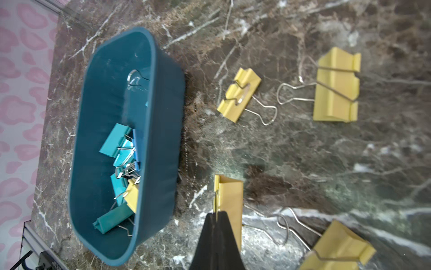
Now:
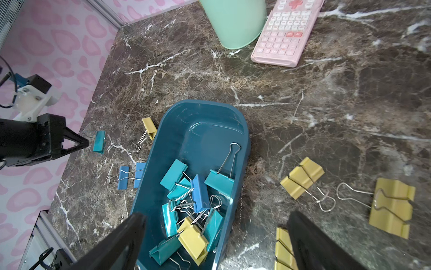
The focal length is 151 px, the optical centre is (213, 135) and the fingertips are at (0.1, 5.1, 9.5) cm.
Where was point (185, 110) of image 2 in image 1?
[110, 62]
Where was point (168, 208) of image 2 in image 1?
[115, 176]
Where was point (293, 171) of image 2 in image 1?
[229, 92]
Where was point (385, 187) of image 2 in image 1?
[323, 62]
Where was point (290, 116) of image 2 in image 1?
[222, 31]
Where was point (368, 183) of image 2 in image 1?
[310, 73]
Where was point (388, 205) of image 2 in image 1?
[324, 80]
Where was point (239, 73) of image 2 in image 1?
[168, 6]
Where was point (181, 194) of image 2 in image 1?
[126, 157]
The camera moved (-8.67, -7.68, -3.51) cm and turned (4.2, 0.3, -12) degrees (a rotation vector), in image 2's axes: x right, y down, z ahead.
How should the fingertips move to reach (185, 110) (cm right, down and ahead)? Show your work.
Match in image 1: (110, 62)
Lens distortion: small
With the camera's turn undone = (110, 62) rotated by (-4.2, -0.3, 12) degrees = (128, 56)
Shift in x = 128 - 185 = -57 px
Pixels from centre = 128 - 213 = -85 px
Depth = (focal length * move right - pixels from centre * move ahead) / shift = (151 * (-8.67) - (-85) * (-3.51)) / (-57) = (-1309.17 - 298.35) / (-57) = -1607.52 / (-57) = 28.2 cm
Right of the camera ≈ -5.2 cm
Down from the camera ≈ -4.4 cm
Offset = (right, down, depth) - fingertips = (-5.2, -4.4, 28.2) - (0.1, 5.1, 9.5) = (-5.3, -9.5, 18.7) cm
Between the fingers? no
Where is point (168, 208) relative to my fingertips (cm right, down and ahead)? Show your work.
Match in image 1: (115, 176)
Lens distortion: small
With the camera's turn undone = (115, 176) rotated by (-4.2, -0.3, 12) degrees = (104, 166)
Shift in x = 104 - 168 = -64 px
Pixels from centre = 104 - 213 = -109 px
Depth = (focal length * move right - pixels from centre * move ahead) / shift = (151 * (-8.67) - (-109) * (-3.51)) / (-64) = (-1309.17 - 382.59) / (-64) = -1691.76 / (-64) = 26.4 cm
Right of the camera ≈ -8.0 cm
Down from the camera ≈ 11.8 cm
Offset = (right, down, depth) - fingertips = (-8.0, 11.8, 26.4) - (0.1, 5.1, 9.5) = (-8.1, 6.7, 16.9) cm
Between the fingers? no
